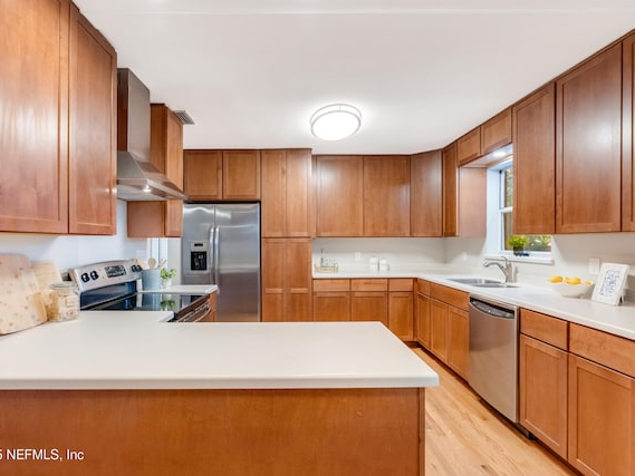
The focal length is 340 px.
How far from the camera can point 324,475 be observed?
3.34ft

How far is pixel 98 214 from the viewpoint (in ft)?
5.59

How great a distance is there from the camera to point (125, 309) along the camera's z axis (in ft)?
6.63

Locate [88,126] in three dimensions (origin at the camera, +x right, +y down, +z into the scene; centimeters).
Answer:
(-108, -53, 161)

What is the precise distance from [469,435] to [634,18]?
2.45m

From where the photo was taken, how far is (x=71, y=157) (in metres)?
1.48

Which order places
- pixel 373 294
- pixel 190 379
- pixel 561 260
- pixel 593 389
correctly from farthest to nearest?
1. pixel 373 294
2. pixel 561 260
3. pixel 593 389
4. pixel 190 379

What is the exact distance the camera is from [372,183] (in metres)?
4.16

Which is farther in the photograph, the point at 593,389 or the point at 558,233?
the point at 558,233

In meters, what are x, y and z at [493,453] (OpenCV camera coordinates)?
(1.05, 1.28, 2.02)

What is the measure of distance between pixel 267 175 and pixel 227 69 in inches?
72.7

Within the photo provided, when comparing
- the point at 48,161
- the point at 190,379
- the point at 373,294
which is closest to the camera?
the point at 190,379

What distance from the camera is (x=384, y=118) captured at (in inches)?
113

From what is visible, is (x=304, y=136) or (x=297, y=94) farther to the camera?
(x=304, y=136)

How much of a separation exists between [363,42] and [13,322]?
207cm

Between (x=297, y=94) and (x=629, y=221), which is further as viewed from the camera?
(x=297, y=94)

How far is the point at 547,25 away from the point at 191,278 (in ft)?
11.8

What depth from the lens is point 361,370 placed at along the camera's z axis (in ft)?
3.33

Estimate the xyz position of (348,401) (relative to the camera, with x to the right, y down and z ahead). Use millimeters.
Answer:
(94, 492, 1023)

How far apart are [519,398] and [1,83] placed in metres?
2.96

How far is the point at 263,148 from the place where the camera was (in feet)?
12.6

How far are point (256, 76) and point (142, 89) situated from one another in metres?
0.75

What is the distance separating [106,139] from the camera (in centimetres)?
176
